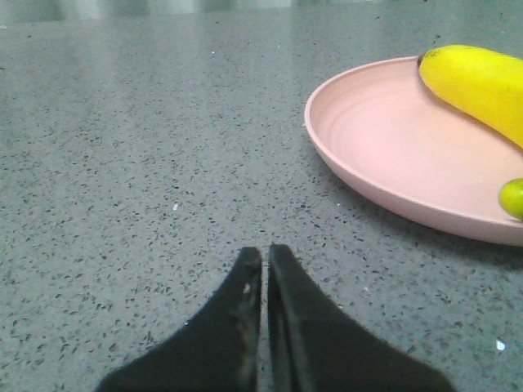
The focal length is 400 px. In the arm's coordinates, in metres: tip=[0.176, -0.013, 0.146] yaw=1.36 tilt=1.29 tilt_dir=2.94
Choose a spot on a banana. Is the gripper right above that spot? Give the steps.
Banana: at (482, 82)
Going straight down, the gripper lands at: (259, 371)
Error right in the picture ≈ 0.137 m
Error up in the picture ≈ 0.163 m
Picture right, in the arm's axes = (cos(yaw), sin(yaw)) = (cos(1.36), sin(1.36)) = (0.209, 0.978)
Picture up, in the arm's axes = (-sin(yaw), cos(yaw)) = (-0.978, 0.209)
Move = error right × picture right + error up × picture up = 0.137 × (0.209, 0.978) + 0.163 × (-0.978, 0.209) = (-0.131, 0.168) m
Goal = tip + move = (0.176, -0.013) + (-0.131, 0.168) = (0.045, 0.155) m
Length of the move = √((-0.131)² + 0.168²) = 0.213 m
Lined up (within 0.02 m)? 0.213 ≥ 0.02, so no
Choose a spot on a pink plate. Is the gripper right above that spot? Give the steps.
Pink plate: at (384, 139)
Going straight down, the gripper lands at: (259, 371)
Error right in the picture ≈ 0.081 m
Error up in the picture ≈ 0.154 m
Picture right, in the arm's axes = (cos(yaw), sin(yaw)) = (cos(1.36), sin(1.36)) = (0.209, 0.978)
Picture up, in the arm's axes = (-sin(yaw), cos(yaw)) = (-0.978, 0.209)
Move = error right × picture right + error up × picture up = 0.081 × (0.209, 0.978) + 0.154 × (-0.978, 0.209) = (-0.134, 0.111) m
Goal = tip + move = (0.176, -0.013) + (-0.134, 0.111) = (0.042, 0.098) m
Length of the move = √((-0.134)² + 0.111²) = 0.174 m
Lined up (within 0.02 m)? 0.174 ≥ 0.02, so no
